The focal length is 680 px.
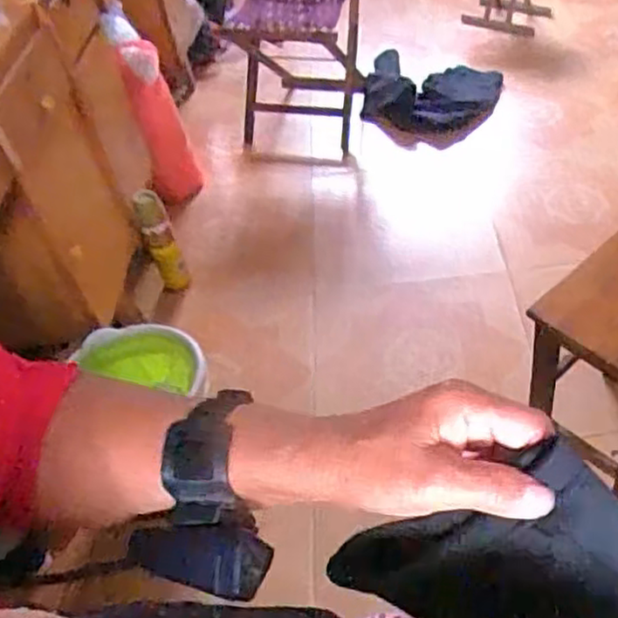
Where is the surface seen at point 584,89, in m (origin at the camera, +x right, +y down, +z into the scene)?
(1.088, -0.867, 2.483)

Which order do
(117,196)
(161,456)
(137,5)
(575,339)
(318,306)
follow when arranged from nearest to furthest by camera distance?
1. (161,456)
2. (575,339)
3. (117,196)
4. (318,306)
5. (137,5)

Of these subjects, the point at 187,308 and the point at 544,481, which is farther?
the point at 187,308

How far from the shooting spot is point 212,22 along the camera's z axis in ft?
8.984

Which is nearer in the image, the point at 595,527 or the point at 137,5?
the point at 595,527

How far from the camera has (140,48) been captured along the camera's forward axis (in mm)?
1809

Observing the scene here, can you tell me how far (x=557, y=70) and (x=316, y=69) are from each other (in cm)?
100.4

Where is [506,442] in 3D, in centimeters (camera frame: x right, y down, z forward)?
(10.2, 6.8, 33.8)

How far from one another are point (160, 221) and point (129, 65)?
434 millimetres

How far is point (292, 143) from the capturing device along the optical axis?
7.538 ft

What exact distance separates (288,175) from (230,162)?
8.35 inches

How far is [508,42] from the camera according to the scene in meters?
2.581

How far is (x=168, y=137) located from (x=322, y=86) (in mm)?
766

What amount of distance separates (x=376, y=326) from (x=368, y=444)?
1398 mm

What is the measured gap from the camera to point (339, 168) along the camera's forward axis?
2183mm

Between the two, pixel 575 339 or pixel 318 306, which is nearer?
pixel 575 339

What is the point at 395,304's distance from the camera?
1710 millimetres

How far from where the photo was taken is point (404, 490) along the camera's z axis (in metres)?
0.325

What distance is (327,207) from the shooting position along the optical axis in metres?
2.055

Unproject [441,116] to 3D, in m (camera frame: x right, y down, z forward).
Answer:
(0.468, -0.674, 2.292)

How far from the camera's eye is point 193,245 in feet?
6.788

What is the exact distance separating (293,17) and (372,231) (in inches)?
29.14

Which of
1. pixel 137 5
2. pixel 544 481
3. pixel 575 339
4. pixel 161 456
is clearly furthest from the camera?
pixel 137 5
